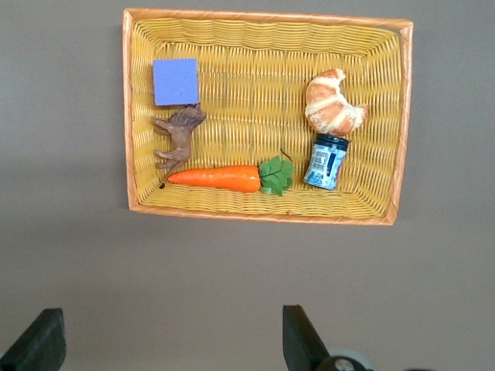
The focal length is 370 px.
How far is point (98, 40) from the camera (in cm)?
56.9
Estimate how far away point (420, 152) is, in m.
0.582
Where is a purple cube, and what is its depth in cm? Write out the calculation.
Position in the image: (175, 75)
Edges: (175, 59), (176, 105)
Apparent size = √((176 - 175)² + (105 - 59)²) = 46 px
Physical size ≈ 6.0 cm
Depth = focal length × physical size / apparent size = 370 × 6.0 / 46 = 48.3 cm
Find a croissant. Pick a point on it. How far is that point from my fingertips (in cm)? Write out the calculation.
Where the fingertips would meet: at (175, 311), depth ≈ 16.4 cm
Croissant: at (330, 115), depth ≈ 53.0 cm
Ahead = object depth - fingertip depth = 53.0 - 16.4 = 36.6 cm
Right of the fingertips ≈ 19.8 cm
Down from the fingertips ≈ -14.8 cm
Distance = √(ahead² + right² + down²) = √(36.6² + 19.8² + (-14.8)²) = 44.2 cm
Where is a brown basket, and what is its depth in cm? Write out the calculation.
Position in the image: (258, 57)
Edges: (125, 112), (407, 121)
Apparent size = √((407 - 125)² + (121 - 112)²) = 282 px
Physical size ≈ 39.5 cm
Depth = focal length × physical size / apparent size = 370 × 39.5 / 282 = 51.8 cm
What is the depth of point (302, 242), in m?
0.606
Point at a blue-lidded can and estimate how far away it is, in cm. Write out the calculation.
Position in the image: (328, 149)
Edges: (319, 187), (333, 135)
Apparent size = √((333 - 319)² + (187 - 135)²) = 54 px
Physical size ≈ 7.9 cm
Depth = focal length × physical size / apparent size = 370 × 7.9 / 54 = 54.1 cm
